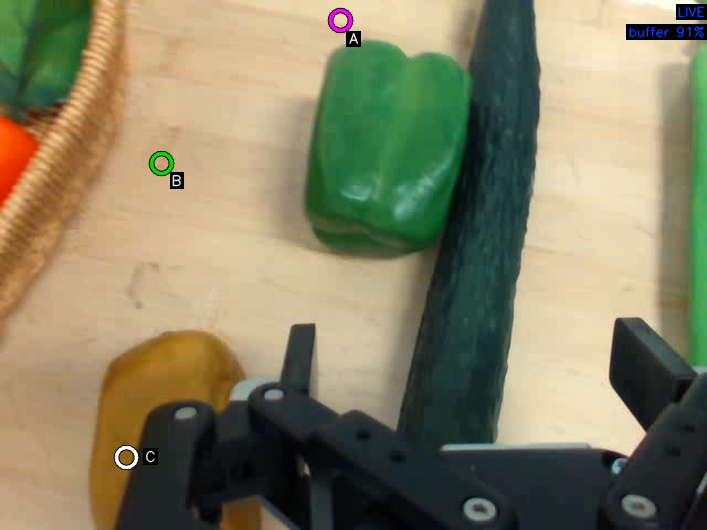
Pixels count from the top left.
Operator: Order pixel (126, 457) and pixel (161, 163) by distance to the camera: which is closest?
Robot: Pixel (126, 457).
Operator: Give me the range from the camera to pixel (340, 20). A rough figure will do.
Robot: 336 mm.
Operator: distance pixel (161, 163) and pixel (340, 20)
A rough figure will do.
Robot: 115 mm.
